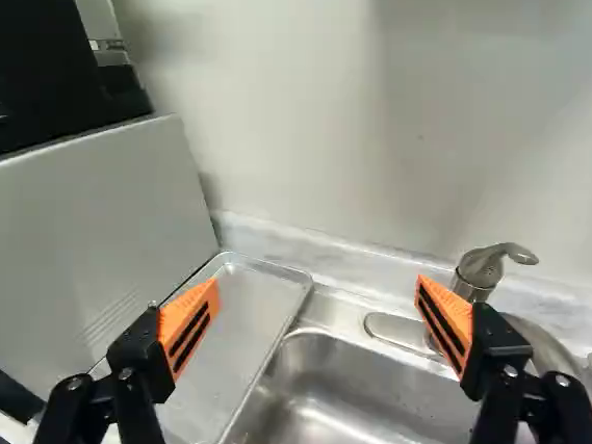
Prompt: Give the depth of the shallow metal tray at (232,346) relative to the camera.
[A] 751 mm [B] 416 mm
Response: [B] 416 mm

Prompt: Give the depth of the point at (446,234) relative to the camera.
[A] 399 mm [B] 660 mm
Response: [A] 399 mm

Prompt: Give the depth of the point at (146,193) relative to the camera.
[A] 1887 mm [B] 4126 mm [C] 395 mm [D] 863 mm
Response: [C] 395 mm

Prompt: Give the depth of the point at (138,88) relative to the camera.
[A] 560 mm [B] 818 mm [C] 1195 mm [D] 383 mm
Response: [D] 383 mm

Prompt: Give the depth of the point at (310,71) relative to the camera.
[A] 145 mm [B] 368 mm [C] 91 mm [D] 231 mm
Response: [B] 368 mm

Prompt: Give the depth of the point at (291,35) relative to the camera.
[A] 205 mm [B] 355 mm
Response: [B] 355 mm

